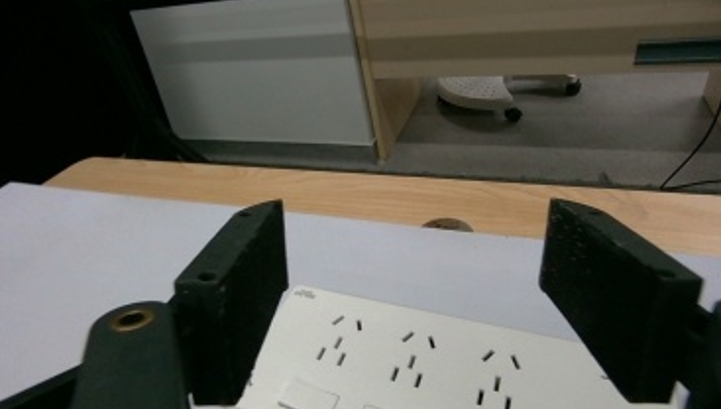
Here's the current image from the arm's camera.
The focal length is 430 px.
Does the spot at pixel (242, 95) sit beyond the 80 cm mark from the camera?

yes

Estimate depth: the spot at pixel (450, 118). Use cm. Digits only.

181.6

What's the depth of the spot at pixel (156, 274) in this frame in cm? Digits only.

36.2

